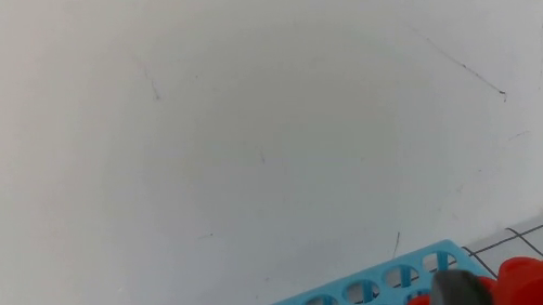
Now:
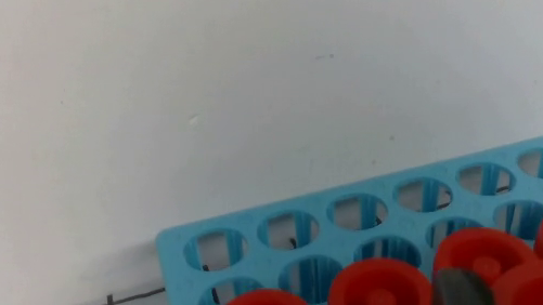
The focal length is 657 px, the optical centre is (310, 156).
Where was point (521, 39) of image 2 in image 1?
[348, 202]
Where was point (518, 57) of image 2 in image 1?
[349, 214]
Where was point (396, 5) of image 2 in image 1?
[251, 197]
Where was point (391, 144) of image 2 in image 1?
[267, 283]
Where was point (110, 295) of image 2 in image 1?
out of view
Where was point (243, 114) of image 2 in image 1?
[154, 280]
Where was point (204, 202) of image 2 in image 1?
out of view
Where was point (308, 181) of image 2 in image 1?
out of view
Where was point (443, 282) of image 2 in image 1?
on the gripper
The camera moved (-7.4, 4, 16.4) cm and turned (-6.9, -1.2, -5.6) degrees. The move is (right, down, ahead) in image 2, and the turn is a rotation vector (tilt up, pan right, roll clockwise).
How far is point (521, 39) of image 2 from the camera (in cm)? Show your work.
Same point in image 1: (348, 202)
Lens distortion: small
With the camera's turn undone = (348, 202) rotated by (6.9, 1.2, 5.6) degrees = (361, 127)
Disparity in x = 361 − 521 = -160 px
Pixels from centre = 361 − 310 = 51 px
Depth = (focal length × move right − pixels from centre × move ahead) ÷ disparity = (657 × (-7.4) − 51 × 16.4) ÷ (-160) = (-4861.8 − 836.4) ÷ (-160) = -5698.2 ÷ (-160) = 35.6 cm
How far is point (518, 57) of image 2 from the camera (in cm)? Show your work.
Same point in image 1: (349, 214)
Lens distortion: small
With the camera's turn undone = (349, 214) rotated by (6.9, 1.2, 5.6) degrees = (361, 139)
Disparity in x = 361 − 518 = -157 px
Pixels from centre = 361 − 310 = 51 px
Depth = (focal length × move right − pixels from centre × move ahead) ÷ disparity = (657 × (-7.4) − 51 × 16.4) ÷ (-157) = (-4861.8 − 836.4) ÷ (-157) = -5698.2 ÷ (-157) = 36.3 cm
